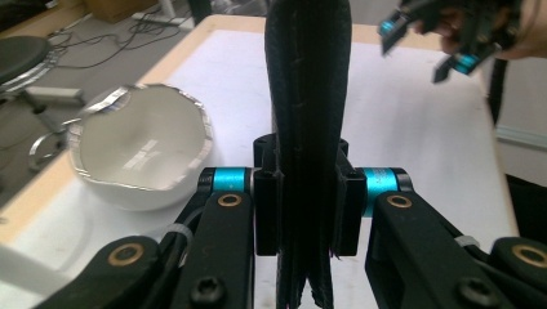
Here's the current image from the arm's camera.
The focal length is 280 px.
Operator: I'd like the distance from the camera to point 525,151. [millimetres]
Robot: about 1139 mm
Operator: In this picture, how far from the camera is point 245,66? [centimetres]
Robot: about 51.3 cm
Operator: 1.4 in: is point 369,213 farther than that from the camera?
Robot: yes
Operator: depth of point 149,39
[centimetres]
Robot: about 198.2 cm
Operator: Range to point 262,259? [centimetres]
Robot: about 27.6 cm
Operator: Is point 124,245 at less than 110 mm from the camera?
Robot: yes
